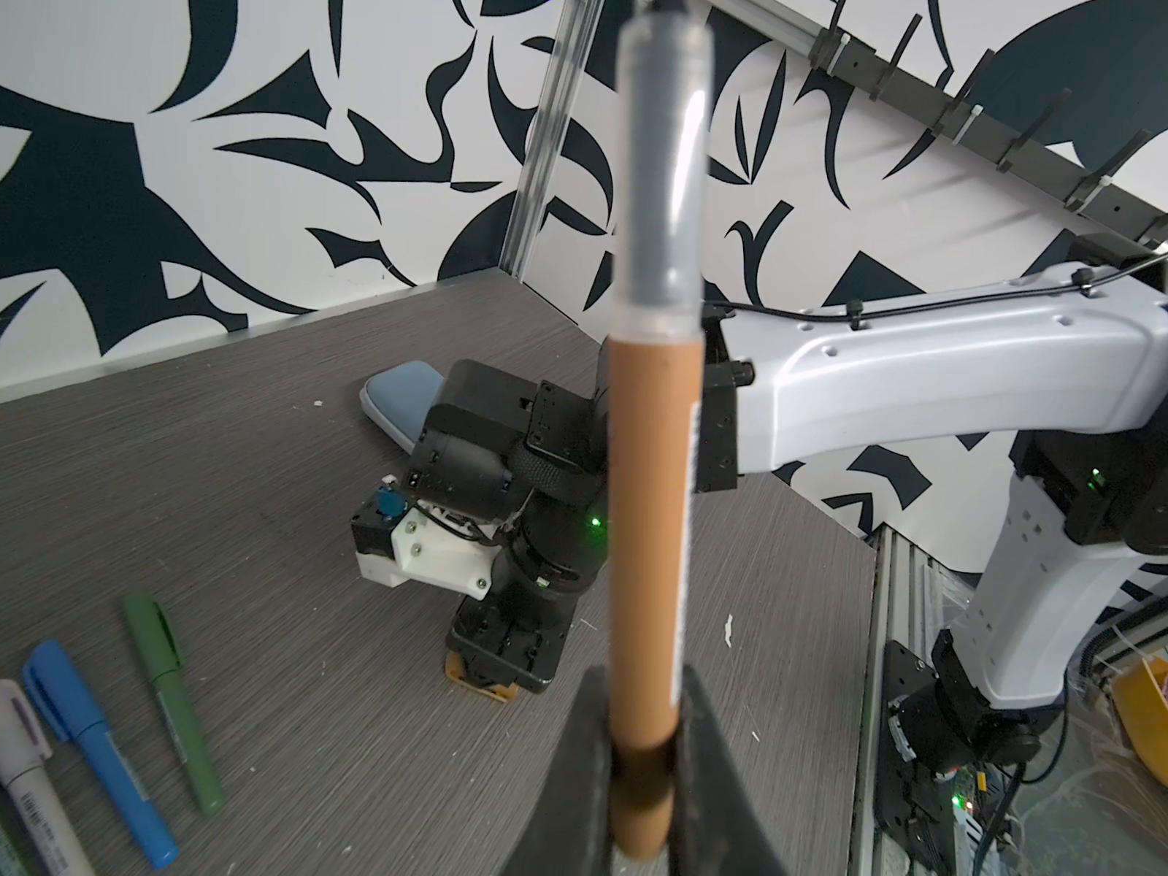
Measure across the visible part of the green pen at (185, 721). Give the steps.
Real size ≈ 13.4 cm
Opposite edges: (137, 594), (219, 809)
Size in pixels = √((219 - 137)² + (809 - 594)²) = 230 px
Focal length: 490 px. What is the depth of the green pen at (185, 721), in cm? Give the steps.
Distance = focal length × real size / size in pixels = 490 × 13.4 / 230 = 28.5 cm
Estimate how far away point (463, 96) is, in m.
0.61
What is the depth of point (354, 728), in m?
0.32
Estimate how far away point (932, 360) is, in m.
0.20
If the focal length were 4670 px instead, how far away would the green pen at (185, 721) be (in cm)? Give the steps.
Distance = focal length × real size / size in pixels = 4670 × 13.4 / 230 = 272.1 cm
